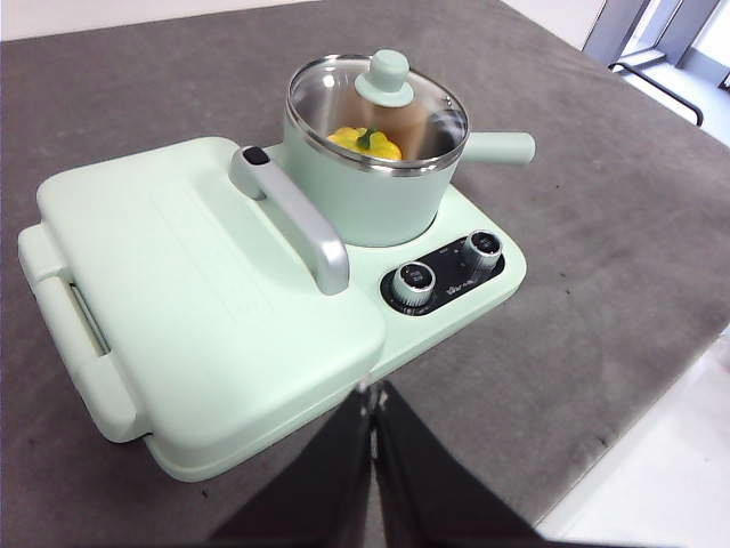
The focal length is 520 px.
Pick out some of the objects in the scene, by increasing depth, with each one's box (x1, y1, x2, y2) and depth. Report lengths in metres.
1. mint green electric grill: [19, 95, 534, 482]; 0.348 m
2. mint green pot: [277, 50, 535, 247]; 0.411 m
3. glass pot lid: [286, 50, 469, 175]; 0.428 m
4. yellow pepper: [328, 127, 402, 160]; 0.446 m

